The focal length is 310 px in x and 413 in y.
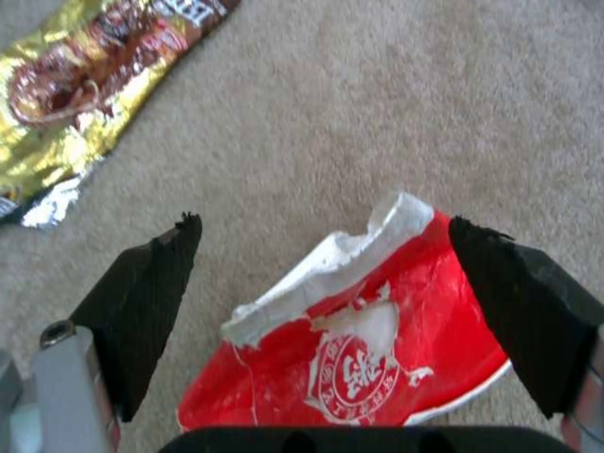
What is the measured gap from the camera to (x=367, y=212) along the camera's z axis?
0.568 feet

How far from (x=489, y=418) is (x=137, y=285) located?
6.45 inches

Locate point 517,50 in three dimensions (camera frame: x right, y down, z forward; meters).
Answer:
(0.149, -0.093, 0.212)

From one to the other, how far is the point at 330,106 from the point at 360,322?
0.366ft

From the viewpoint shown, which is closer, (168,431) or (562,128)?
(168,431)

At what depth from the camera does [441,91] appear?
0.199m

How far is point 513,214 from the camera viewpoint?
0.588ft

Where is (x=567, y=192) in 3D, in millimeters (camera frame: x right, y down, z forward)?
(162, -17, 186)

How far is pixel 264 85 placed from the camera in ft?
0.624

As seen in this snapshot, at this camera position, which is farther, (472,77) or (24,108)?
(472,77)

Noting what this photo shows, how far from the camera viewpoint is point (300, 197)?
0.567 feet

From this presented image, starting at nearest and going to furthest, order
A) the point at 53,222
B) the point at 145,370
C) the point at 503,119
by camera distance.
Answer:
the point at 145,370, the point at 53,222, the point at 503,119

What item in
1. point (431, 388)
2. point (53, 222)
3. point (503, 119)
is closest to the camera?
point (431, 388)

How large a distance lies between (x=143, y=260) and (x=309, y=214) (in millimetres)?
100

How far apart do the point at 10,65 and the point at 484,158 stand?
27.3 cm

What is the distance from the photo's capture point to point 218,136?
0.588 ft

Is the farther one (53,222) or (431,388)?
(53,222)

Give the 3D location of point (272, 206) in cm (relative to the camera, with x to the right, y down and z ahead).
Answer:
(-1.7, -0.9, 17.0)

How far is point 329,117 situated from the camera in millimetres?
187

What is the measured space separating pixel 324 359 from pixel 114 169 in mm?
141

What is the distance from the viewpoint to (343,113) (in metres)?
0.189

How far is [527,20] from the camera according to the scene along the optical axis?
0.720ft
